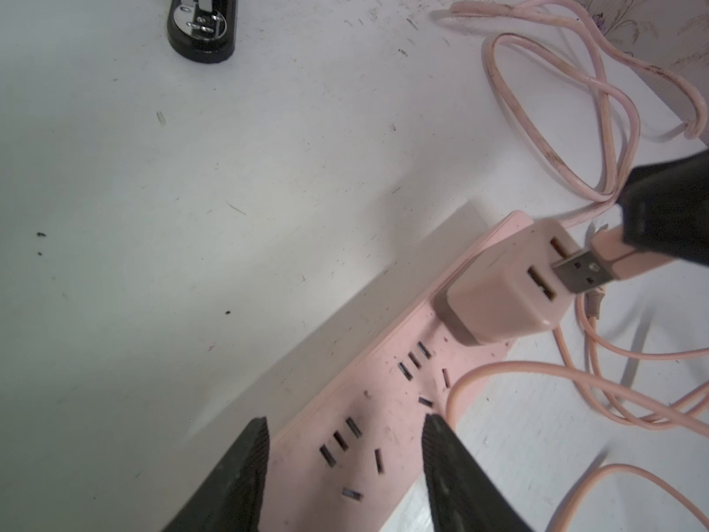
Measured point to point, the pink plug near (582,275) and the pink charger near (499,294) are 3 centimetres apart.
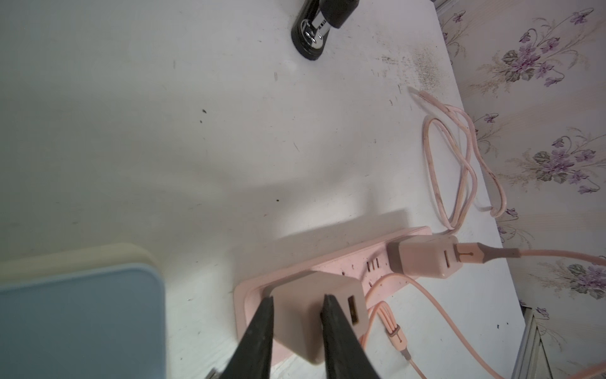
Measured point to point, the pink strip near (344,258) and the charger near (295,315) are 9 centimetres apart.
